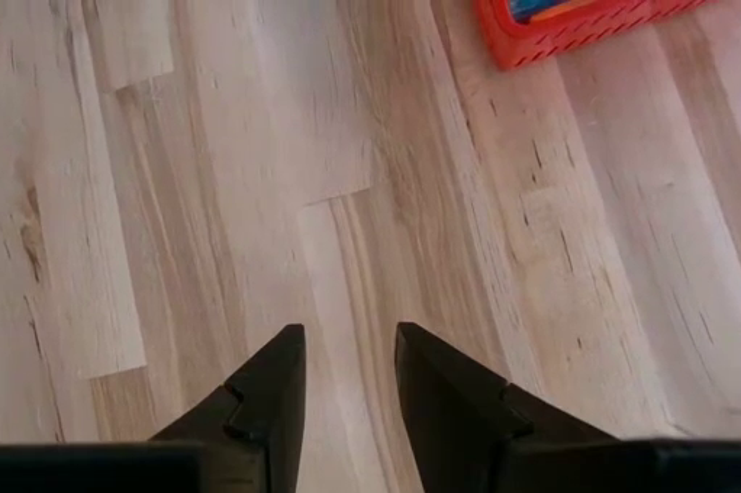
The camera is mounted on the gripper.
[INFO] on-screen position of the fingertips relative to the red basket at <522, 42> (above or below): below
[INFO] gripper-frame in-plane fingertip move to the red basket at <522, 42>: right by 73 millimeters, then up by 73 millimeters
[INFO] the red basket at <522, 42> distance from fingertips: 151 millimeters
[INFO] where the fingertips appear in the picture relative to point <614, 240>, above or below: below
